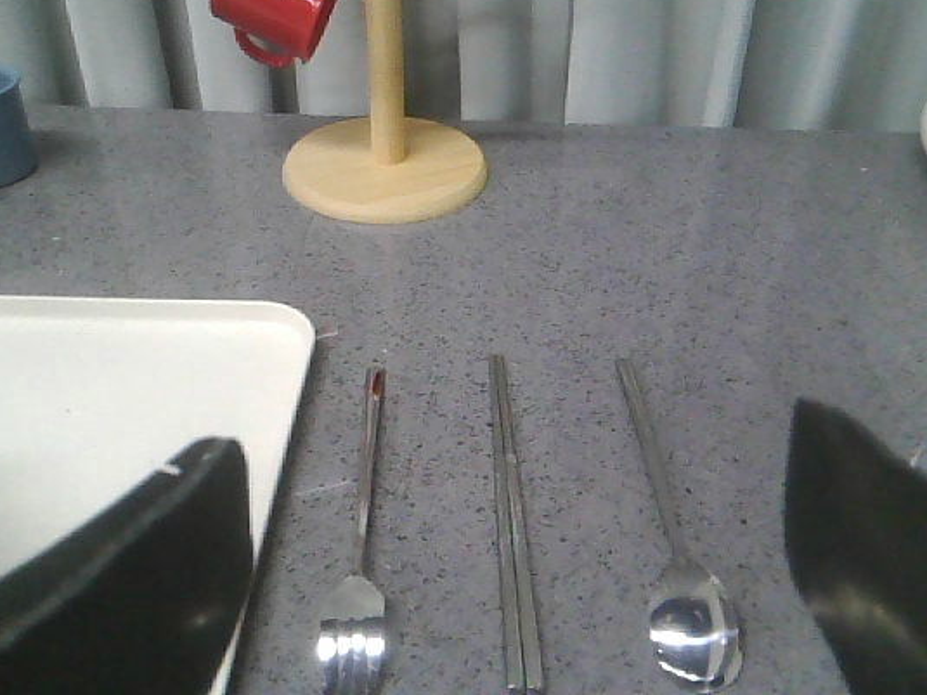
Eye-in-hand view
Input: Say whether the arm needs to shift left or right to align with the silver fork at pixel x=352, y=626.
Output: left
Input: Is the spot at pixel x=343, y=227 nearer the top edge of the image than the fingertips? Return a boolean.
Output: true
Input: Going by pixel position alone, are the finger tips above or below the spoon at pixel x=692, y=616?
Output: above
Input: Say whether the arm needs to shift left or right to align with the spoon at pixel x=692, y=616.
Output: right
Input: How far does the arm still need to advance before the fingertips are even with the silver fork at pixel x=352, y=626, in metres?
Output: approximately 0.162 m
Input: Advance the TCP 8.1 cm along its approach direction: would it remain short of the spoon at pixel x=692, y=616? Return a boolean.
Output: true
